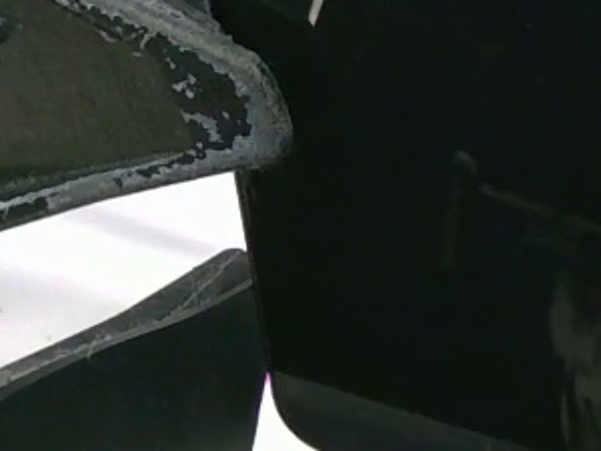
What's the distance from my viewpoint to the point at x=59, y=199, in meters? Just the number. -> 0.118
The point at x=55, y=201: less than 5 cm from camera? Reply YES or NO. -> NO
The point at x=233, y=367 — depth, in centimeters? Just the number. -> 12.7
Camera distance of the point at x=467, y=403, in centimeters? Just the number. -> 12.2
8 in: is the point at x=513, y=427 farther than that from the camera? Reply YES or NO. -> NO
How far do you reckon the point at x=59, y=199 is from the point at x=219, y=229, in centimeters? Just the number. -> 22.5
